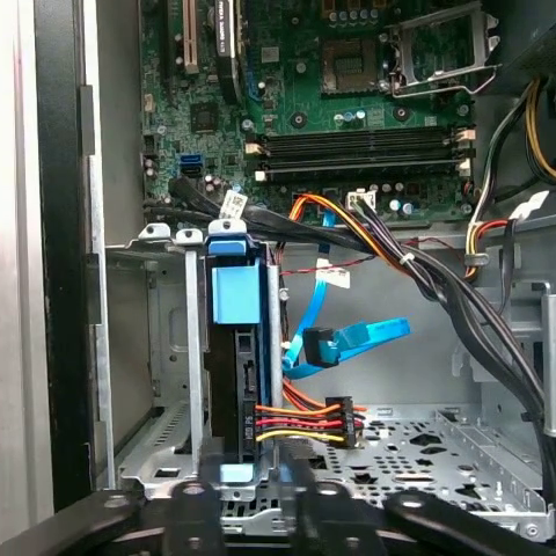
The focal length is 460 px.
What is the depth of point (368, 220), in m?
0.295
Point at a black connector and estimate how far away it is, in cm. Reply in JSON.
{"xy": [344, 414], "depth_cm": 21.7}
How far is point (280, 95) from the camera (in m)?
0.346
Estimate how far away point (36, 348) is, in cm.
39.0
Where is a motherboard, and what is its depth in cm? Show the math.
Location: (277, 99)
Edges: (143, 112), (473, 112)
Span in pixels = 473 - 143 = 330 px
True span: about 24.4 cm
Depth = focal length * true span / span in pixels = 460 * 24.4 / 330 = 34.0 cm
